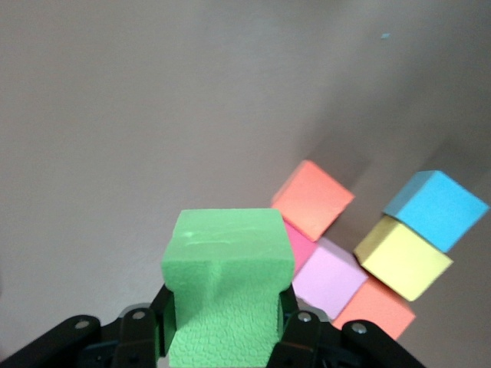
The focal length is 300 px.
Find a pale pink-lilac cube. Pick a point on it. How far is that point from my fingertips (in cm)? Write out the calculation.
Where the fingertips would meet: at (229, 299), depth ≈ 16.4 cm
Pale pink-lilac cube: at (330, 277), depth ≈ 30.5 cm
Ahead = object depth - fingertip depth = 30.5 - 16.4 = 14.1 cm
Right of the fingertips ≈ 9.5 cm
Down from the fingertips ≈ 3.0 cm
Total distance = √(ahead² + right² + down²) = √(14.1² + 9.5² + 3.0²) = 17.3 cm
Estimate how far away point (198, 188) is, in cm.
37.3
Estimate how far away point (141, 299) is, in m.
0.400
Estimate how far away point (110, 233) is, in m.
0.393
